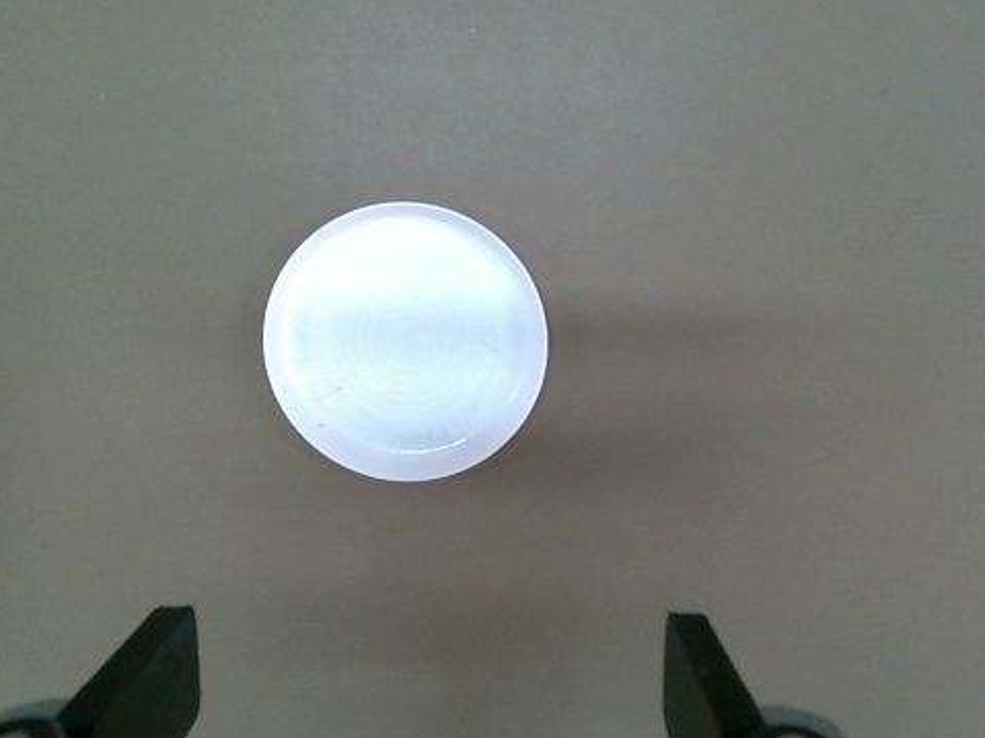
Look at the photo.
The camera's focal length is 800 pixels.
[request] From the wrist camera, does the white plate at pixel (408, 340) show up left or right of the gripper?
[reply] Left, no doubt.
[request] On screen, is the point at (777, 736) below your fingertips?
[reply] Yes.
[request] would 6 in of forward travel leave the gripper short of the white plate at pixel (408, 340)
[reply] yes
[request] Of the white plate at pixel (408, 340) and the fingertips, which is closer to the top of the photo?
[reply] The white plate at pixel (408, 340) is closer to the top edge than the fingertips.
